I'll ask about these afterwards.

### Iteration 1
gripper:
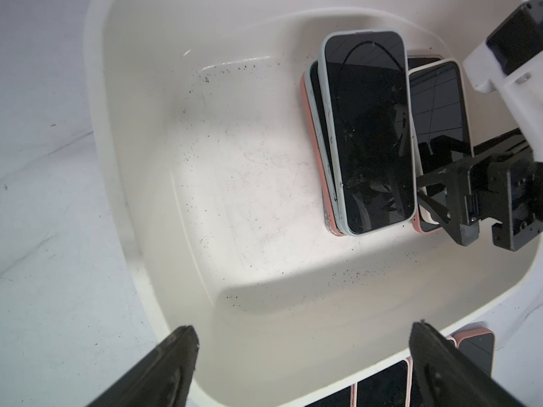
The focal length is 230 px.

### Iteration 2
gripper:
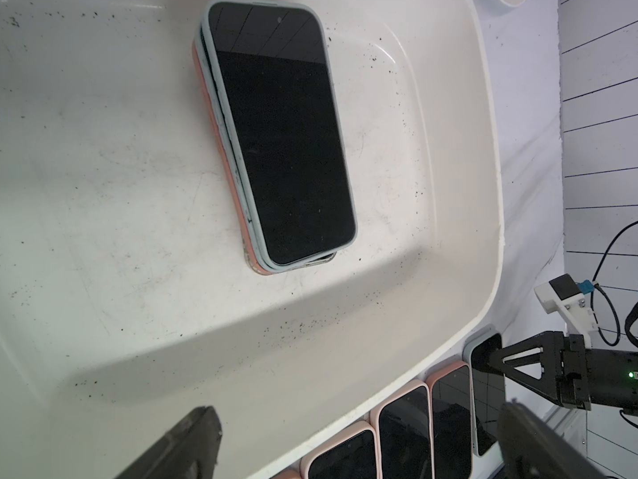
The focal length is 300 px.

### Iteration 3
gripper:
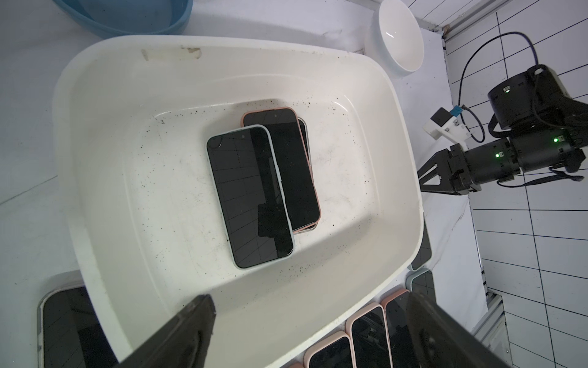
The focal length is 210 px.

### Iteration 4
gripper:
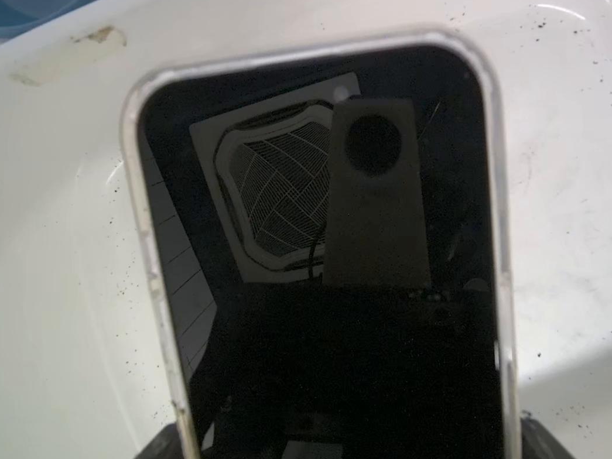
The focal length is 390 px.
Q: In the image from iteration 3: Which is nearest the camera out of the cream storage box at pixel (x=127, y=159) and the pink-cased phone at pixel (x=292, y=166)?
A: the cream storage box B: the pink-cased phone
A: A
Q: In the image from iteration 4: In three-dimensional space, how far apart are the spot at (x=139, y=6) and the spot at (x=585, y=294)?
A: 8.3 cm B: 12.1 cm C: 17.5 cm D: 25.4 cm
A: D
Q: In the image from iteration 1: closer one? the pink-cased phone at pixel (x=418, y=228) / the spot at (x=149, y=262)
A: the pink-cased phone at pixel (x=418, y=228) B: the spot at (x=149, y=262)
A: B
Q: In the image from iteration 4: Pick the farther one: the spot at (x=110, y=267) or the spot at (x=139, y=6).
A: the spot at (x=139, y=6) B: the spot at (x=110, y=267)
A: B
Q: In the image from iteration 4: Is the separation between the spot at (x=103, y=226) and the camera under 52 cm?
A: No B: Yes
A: B
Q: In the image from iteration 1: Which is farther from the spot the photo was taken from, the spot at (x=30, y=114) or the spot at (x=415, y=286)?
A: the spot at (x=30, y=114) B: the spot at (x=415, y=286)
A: B
